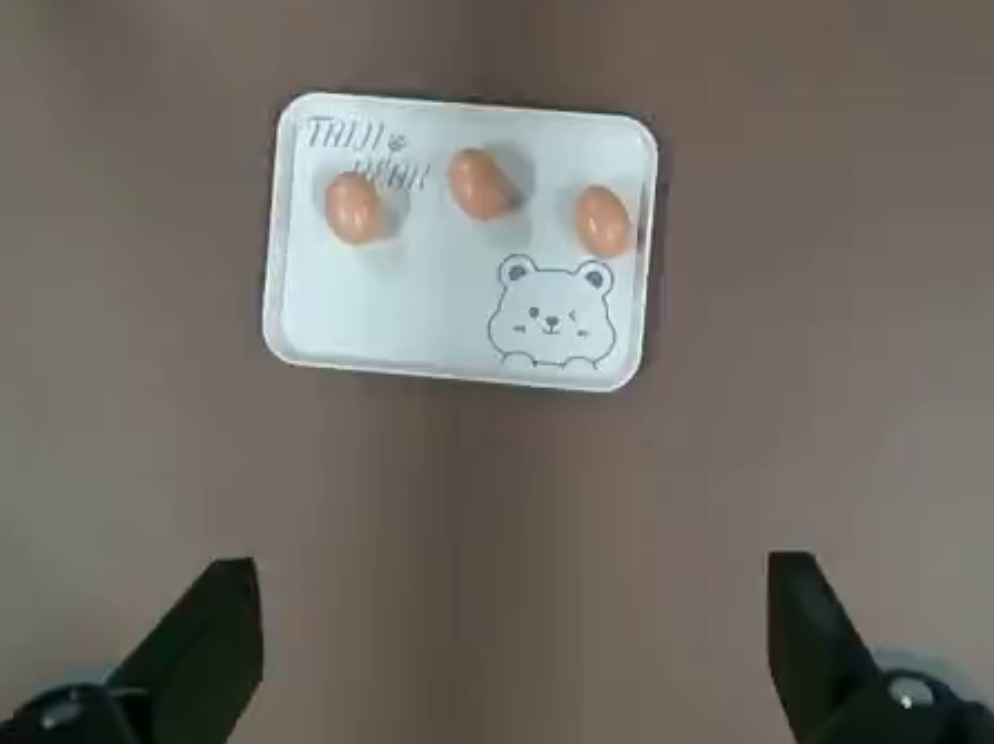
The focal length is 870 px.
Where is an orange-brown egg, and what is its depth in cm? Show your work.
Pixel: (484, 192)
Edges: (457, 155), (500, 215)
Apparent size = √((500 - 457)² + (215 - 155)²) = 74 px
Real size ≈ 5.7 cm
Depth = focal length · real size / apparent size = 870 · 5.7 / 74 = 67.0 cm
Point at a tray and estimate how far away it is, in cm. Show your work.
Pixel: (429, 299)
Edges: (271, 226), (649, 256)
Apparent size = √((649 - 271)² + (256 - 226)²) = 379 px
Real size ≈ 31.1 cm
Depth = focal length · real size / apparent size = 870 · 31.1 / 379 = 71.4 cm
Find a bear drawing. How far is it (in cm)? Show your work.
Pixel: (553, 319)
Edges: (497, 307), (610, 317)
Apparent size = √((610 - 497)² + (317 - 307)²) = 113 px
Real size ≈ 9.2 cm
Depth = focal length · real size / apparent size = 870 · 9.2 / 113 = 70.8 cm
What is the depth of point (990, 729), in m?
0.097
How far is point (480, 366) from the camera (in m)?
0.704
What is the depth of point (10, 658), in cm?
71.8
